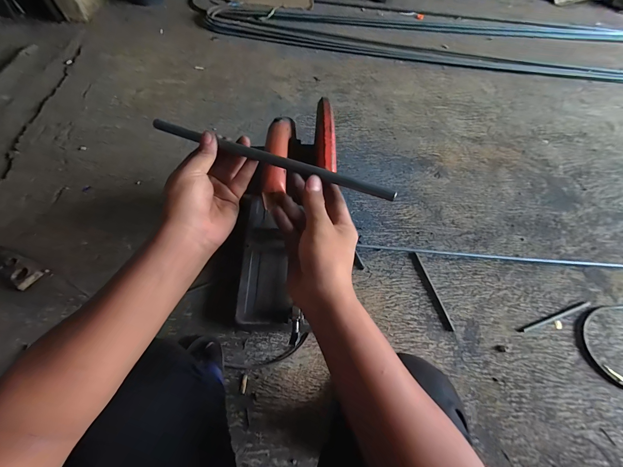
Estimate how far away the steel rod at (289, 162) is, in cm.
29.0
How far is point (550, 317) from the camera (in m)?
0.788
